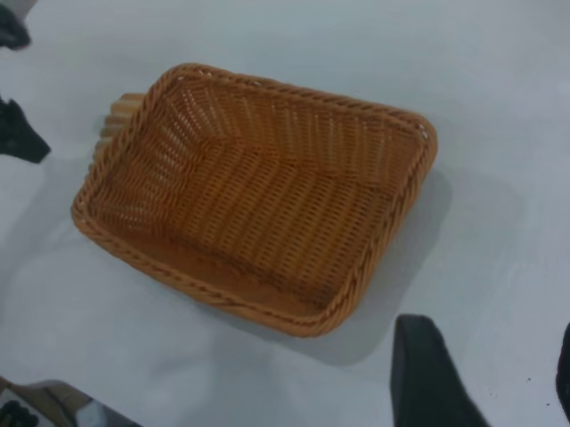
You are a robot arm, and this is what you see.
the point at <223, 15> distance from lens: 70.7 centimeters
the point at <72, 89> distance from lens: 74.3 centimeters
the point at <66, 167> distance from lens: 67.3 centimeters
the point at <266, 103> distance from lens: 52.2 centimeters
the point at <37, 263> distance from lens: 61.5 centimeters
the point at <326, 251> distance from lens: 48.9 centimeters
